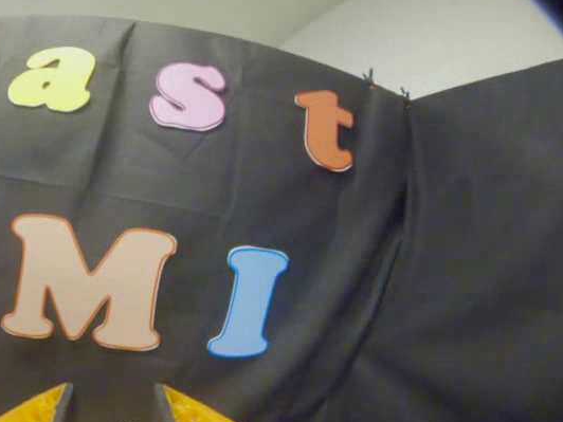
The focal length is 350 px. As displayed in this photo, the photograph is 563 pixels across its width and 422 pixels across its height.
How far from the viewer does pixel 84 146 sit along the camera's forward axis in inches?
25.70

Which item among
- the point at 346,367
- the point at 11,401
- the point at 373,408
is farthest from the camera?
the point at 346,367

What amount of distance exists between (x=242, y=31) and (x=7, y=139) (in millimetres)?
1926

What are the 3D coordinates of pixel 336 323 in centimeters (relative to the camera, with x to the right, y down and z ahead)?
(16.9, 32.4, 87.3)

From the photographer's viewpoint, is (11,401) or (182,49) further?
(182,49)

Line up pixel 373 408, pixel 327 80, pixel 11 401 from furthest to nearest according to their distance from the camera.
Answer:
pixel 327 80
pixel 373 408
pixel 11 401

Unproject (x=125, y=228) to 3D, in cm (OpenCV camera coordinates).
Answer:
(-33.0, 4.2, 66.3)

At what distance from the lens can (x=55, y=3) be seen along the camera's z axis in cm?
134.8

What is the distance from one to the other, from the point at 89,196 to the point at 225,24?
1895mm

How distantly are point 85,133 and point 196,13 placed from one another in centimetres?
167.2

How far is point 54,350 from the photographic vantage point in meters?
0.553

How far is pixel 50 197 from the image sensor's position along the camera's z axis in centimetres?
60.0

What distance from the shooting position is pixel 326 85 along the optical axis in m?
0.999

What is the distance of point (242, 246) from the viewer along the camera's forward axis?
0.781 meters

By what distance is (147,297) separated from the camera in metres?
0.658

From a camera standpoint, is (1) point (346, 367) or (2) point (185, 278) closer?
(2) point (185, 278)

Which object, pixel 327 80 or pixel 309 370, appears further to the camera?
pixel 327 80

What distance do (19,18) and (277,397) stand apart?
1443mm

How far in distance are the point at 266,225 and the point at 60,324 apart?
1.765 feet

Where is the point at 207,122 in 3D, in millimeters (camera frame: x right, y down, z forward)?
(-166, -248, 799)

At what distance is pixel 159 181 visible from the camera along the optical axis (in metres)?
0.717

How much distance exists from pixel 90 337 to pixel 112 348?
2.27 inches

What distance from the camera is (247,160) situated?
821 mm
